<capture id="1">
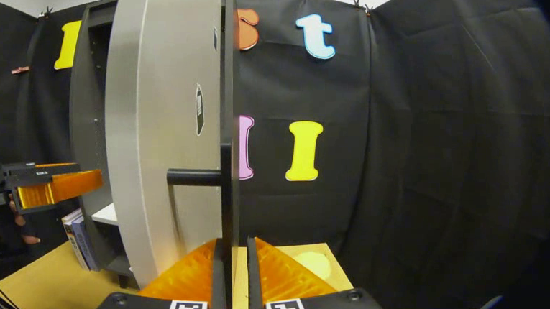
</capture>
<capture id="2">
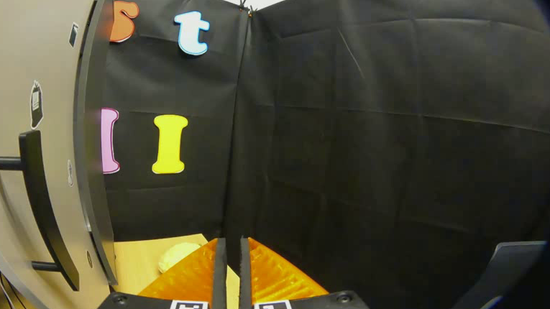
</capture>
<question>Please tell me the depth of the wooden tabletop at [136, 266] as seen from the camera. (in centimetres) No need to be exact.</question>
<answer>Maybe 61cm.</answer>
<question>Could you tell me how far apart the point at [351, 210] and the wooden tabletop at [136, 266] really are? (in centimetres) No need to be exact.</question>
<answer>About 78cm apart.</answer>
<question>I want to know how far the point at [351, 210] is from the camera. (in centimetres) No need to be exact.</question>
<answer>Close to 76cm.</answer>
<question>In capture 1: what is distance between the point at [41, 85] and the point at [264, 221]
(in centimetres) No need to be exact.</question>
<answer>It comes to 142cm.</answer>
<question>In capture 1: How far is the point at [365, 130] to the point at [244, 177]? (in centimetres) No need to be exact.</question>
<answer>Straight line: 65cm.</answer>
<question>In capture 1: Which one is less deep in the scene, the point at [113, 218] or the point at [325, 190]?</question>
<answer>The point at [113, 218] is closest.</answer>
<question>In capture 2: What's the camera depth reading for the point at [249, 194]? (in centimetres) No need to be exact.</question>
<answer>Looks like 117cm.</answer>
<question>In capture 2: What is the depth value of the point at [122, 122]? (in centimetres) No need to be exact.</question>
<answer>The camera is 80cm from the point at [122, 122].</answer>
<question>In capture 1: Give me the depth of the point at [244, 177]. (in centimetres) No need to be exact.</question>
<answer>Approximately 102cm.</answer>
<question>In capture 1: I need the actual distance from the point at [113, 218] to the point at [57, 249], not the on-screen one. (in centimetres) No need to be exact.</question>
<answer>They're about 57cm apart.</answer>
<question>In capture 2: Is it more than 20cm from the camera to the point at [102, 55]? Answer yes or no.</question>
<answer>yes</answer>
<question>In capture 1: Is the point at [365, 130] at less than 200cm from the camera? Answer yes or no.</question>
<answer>yes</answer>
